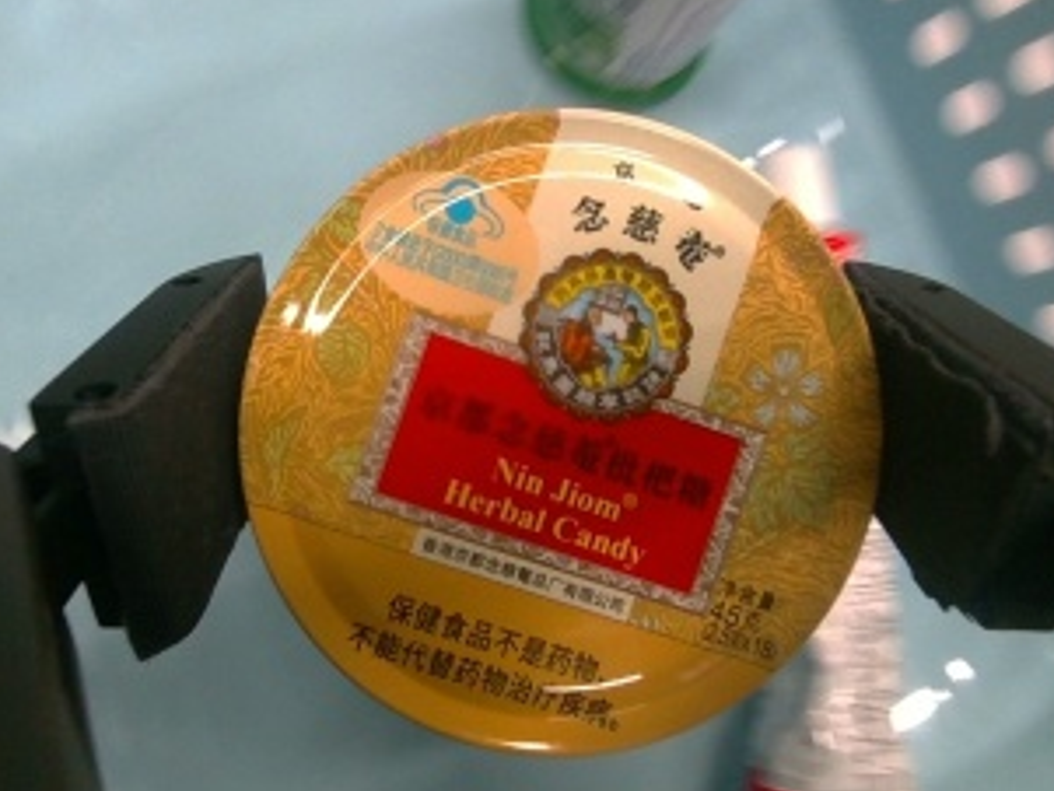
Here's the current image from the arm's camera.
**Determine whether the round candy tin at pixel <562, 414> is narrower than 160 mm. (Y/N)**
Y

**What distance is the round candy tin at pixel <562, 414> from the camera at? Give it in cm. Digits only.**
7.6

